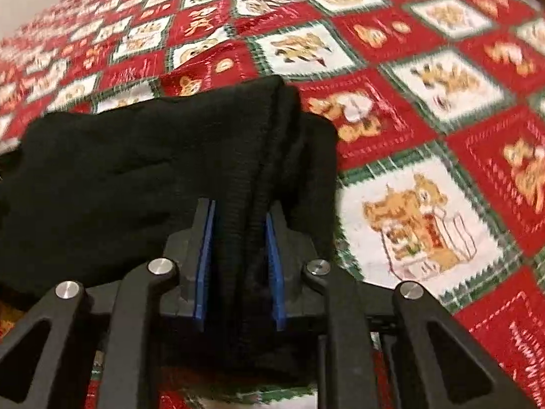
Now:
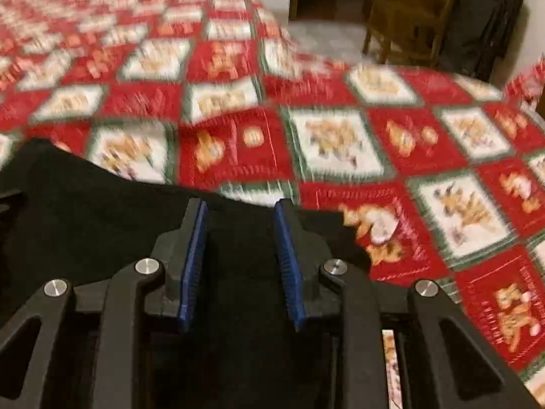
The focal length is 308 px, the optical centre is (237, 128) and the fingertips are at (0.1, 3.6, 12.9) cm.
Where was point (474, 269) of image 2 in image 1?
[468, 130]
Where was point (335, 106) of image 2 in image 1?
[300, 24]
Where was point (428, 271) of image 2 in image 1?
[413, 139]
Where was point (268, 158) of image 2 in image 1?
[236, 76]
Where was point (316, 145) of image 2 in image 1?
[282, 56]
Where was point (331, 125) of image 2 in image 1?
[296, 38]
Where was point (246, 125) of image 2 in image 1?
[217, 59]
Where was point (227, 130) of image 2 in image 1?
[203, 69]
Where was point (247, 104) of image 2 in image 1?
[218, 44]
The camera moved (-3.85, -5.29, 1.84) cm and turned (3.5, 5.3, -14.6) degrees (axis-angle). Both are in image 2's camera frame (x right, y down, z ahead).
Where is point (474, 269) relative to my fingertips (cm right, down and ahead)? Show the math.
Same point in image 1: (468, 130)
Lens distortion: too large to triangulate
Depth ≈ 15.3 cm
Right of the camera ≈ 16.9 cm
Down from the camera ≈ 10.0 cm
Offset = (right, down, depth) − fingertips = (16.9, 10.0, 15.3) − (0.1, 3.6, 12.9) = (16.8, 6.4, 2.4) cm
Between the fingers? no
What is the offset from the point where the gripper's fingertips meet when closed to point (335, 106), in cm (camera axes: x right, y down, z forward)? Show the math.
Same point in image 1: (300, 24)
Lens distortion: too large to triangulate
Depth ≈ 30.0 cm
Right of the camera ≈ 9.9 cm
Down from the camera ≈ -2.2 cm
Offset = (right, down, depth) − fingertips = (9.9, -2.2, 30.0) − (0.1, 3.6, 12.9) = (9.8, -5.8, 17.1) cm
Between the fingers? no
